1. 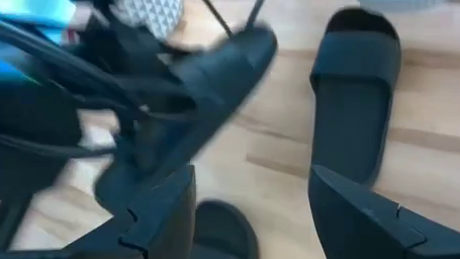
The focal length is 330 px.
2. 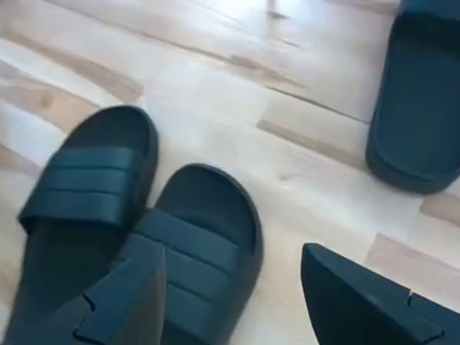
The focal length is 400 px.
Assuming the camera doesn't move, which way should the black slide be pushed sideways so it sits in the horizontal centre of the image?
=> left
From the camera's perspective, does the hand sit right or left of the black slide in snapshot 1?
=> left
